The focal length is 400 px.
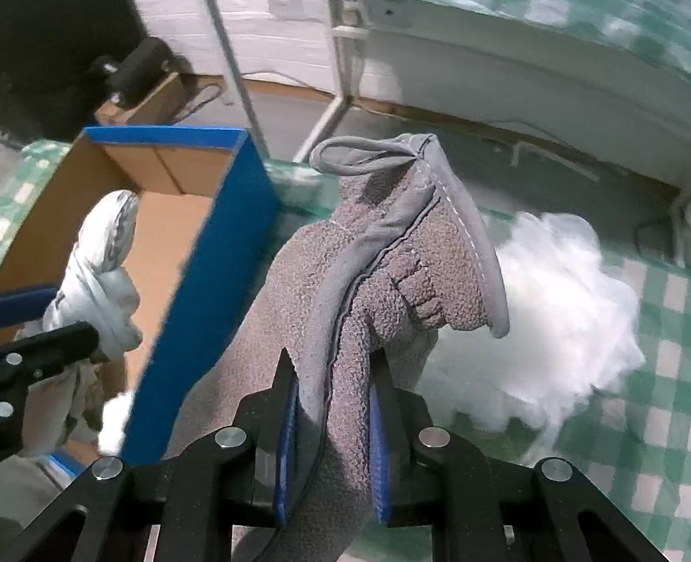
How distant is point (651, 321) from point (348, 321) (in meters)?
0.37

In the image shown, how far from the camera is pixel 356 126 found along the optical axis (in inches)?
37.72

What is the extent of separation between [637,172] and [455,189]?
0.96 m

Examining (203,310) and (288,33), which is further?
(288,33)

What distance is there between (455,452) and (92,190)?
0.47m

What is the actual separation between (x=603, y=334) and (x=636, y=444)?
16.8cm

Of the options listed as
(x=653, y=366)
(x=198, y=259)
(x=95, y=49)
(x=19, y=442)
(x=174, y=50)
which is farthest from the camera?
(x=174, y=50)

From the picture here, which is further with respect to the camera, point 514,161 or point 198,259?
point 514,161

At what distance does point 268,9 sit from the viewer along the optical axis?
2.639 ft

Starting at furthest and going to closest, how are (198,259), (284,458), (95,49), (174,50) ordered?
(174,50), (95,49), (198,259), (284,458)

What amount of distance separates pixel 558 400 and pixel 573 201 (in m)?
0.75

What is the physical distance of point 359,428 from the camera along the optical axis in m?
0.10

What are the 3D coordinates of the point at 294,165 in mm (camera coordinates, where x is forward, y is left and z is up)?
(427, 55, 125)

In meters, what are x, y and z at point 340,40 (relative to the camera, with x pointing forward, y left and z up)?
(0.815, 0.007, 0.551)

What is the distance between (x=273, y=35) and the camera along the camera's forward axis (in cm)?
87.8

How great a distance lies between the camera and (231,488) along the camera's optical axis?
0.218ft

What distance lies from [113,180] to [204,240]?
0.825ft

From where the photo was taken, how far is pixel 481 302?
117 millimetres

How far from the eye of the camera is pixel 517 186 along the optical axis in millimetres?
840

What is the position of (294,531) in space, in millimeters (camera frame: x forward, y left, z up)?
(91, 13, -66)

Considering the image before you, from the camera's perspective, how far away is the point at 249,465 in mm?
73

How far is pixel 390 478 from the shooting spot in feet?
0.22

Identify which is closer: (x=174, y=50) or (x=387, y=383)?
(x=387, y=383)
